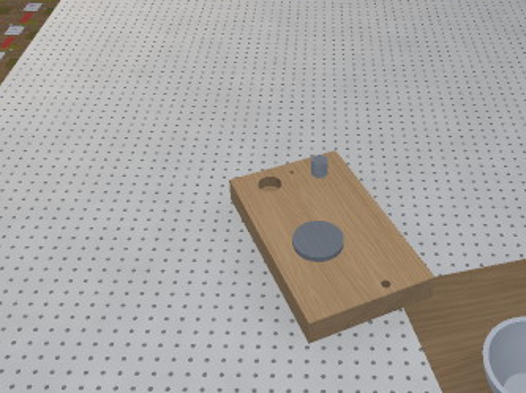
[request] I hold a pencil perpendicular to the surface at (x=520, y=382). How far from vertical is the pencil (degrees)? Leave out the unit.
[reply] 1
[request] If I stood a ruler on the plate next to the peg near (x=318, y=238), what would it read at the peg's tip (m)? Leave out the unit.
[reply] 0.006
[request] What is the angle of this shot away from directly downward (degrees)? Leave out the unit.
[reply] 48
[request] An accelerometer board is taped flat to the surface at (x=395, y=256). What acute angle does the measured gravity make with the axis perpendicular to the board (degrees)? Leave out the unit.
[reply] 0
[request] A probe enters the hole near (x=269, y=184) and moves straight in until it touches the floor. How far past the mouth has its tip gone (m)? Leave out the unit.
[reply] 0.013
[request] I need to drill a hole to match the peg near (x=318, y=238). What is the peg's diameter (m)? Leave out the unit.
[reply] 0.050
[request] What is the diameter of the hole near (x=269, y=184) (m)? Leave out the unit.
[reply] 0.026
